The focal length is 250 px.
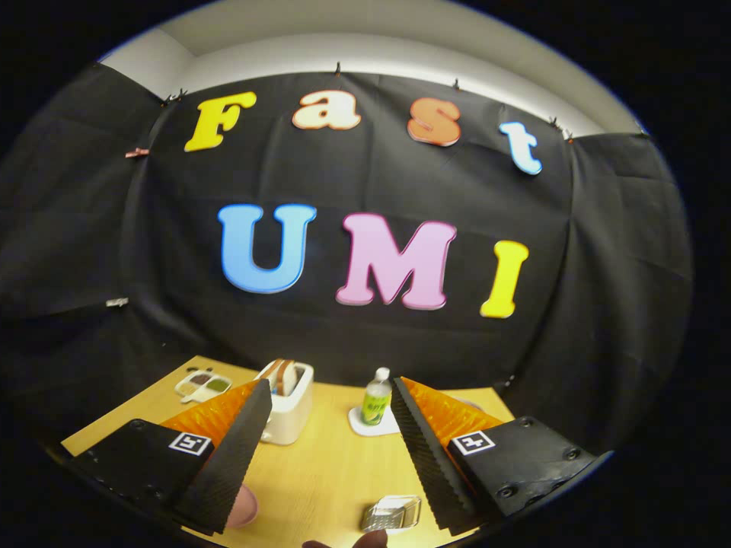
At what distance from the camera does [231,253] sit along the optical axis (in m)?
0.720

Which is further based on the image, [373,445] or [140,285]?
[140,285]

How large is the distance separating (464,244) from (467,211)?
11.7 cm

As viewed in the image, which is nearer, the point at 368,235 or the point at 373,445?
the point at 373,445

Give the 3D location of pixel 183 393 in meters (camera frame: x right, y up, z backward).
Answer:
(-0.521, -0.402, -0.501)

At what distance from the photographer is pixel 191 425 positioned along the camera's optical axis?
0.222 ft

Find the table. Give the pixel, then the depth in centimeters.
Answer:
(323, 471), 35.2 centimeters

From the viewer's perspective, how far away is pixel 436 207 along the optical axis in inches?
27.71

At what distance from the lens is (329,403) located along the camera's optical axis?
2.062 feet

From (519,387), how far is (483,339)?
0.350 meters

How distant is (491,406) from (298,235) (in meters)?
0.882

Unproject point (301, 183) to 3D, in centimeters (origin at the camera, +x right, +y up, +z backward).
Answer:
(-18.4, 31.6, -68.8)

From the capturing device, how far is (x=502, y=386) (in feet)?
2.648

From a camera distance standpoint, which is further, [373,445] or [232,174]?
[232,174]

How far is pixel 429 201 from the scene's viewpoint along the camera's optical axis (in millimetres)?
701

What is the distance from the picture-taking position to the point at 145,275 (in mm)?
735

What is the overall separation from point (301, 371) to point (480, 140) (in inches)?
38.81

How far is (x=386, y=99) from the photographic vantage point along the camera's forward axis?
643 mm
